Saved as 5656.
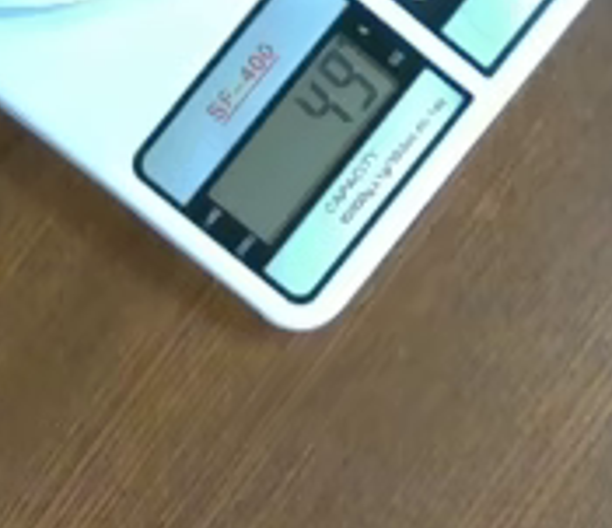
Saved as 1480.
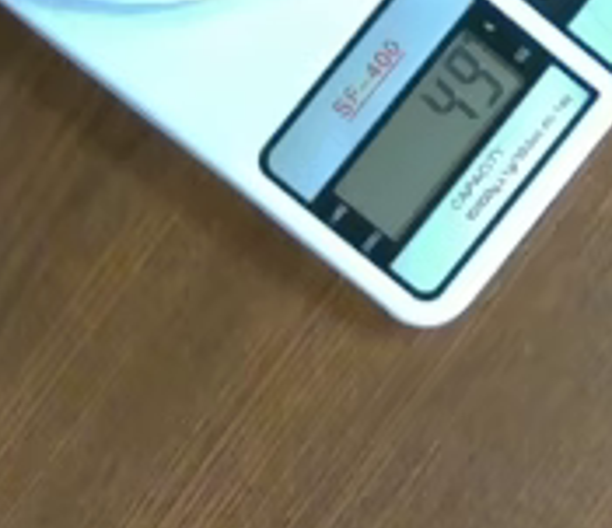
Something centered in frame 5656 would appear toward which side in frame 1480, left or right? right
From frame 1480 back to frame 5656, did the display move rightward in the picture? no
